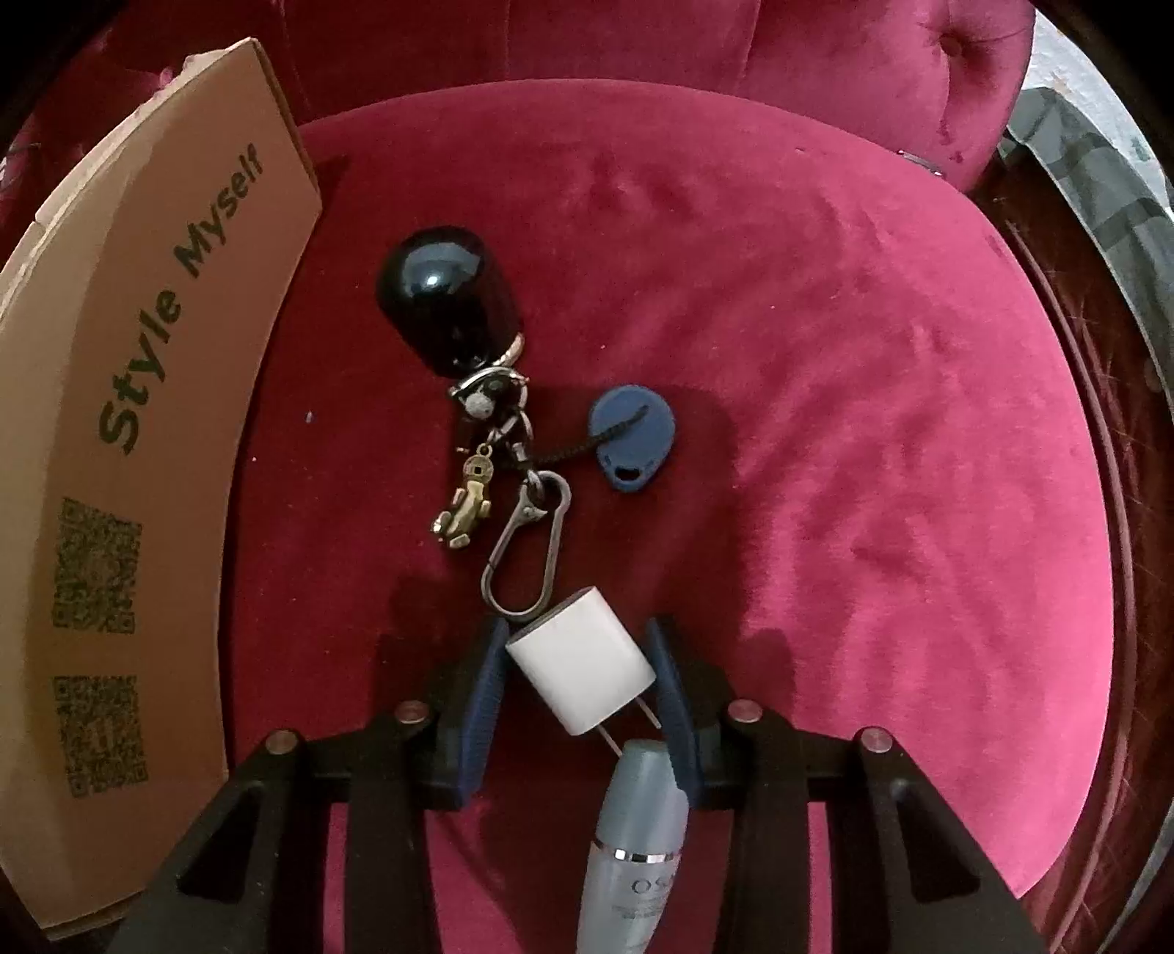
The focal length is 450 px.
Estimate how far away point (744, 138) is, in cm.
18.6
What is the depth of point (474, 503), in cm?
12.7
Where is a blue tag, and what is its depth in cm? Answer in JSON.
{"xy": [632, 436], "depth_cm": 13.5}
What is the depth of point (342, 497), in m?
0.133
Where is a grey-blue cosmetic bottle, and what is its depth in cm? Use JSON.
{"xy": [639, 837], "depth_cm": 9.6}
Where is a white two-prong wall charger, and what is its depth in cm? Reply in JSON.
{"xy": [580, 661], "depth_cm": 10.2}
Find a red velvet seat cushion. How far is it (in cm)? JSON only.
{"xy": [844, 439], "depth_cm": 14.1}
